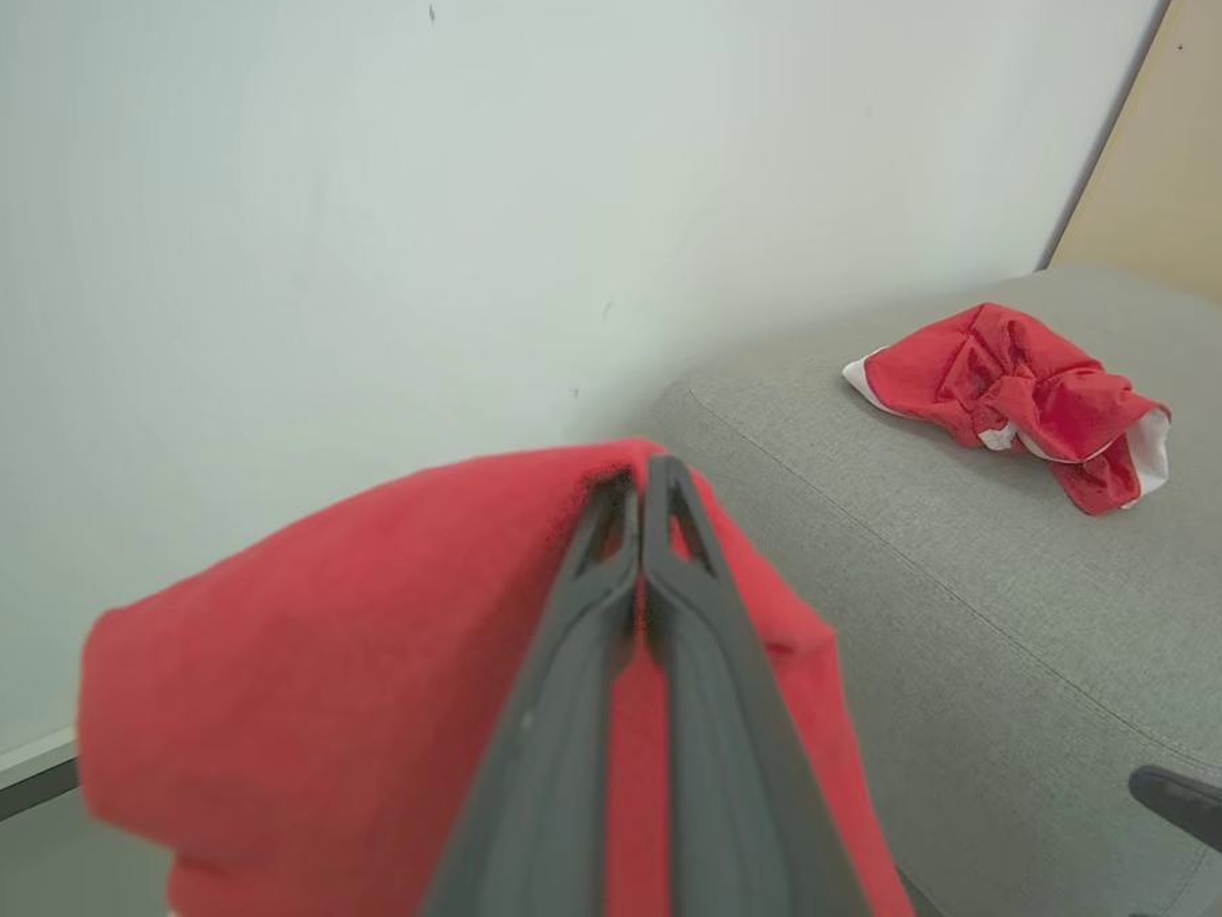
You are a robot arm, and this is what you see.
### From this photo, how wide is the red garment located at (983, 374) (inches)? A rough figure will do.
4 in.

### distance from camera to the red garment located at (983, 374) (inches)? A rough figure will do.
21 in.

